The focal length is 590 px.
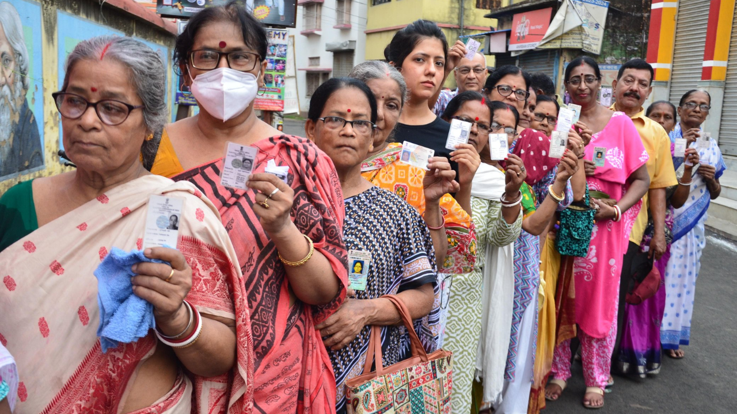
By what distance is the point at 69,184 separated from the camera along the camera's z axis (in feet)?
5.25

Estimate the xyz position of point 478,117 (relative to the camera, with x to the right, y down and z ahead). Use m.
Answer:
(0.65, -0.53, 3.46)

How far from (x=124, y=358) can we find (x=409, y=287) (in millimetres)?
1238

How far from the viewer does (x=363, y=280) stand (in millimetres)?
2150

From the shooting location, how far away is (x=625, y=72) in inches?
187

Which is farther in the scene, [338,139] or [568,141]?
[568,141]

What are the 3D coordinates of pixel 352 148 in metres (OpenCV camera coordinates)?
(-0.06, -0.23, 2.32)

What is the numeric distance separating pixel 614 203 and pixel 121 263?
3.82 meters

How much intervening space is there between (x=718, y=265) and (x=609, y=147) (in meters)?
4.64

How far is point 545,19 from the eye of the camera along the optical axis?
18.5 meters

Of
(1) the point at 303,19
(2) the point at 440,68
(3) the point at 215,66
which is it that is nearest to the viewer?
(3) the point at 215,66

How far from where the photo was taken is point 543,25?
18.7 meters

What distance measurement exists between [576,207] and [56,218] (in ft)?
11.2

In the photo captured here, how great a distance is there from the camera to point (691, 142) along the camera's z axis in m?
5.44

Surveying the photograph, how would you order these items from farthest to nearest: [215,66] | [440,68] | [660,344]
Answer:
[660,344] > [440,68] > [215,66]

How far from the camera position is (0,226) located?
156 cm

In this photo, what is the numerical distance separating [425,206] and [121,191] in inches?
59.9

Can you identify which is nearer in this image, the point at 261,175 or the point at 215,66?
the point at 261,175

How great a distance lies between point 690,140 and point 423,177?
3780mm

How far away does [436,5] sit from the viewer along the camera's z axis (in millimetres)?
26484

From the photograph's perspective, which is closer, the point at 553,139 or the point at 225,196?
the point at 225,196

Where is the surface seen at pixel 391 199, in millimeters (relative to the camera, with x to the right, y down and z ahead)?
(95, -32, 2391)

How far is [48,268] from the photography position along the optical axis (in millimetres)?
1441
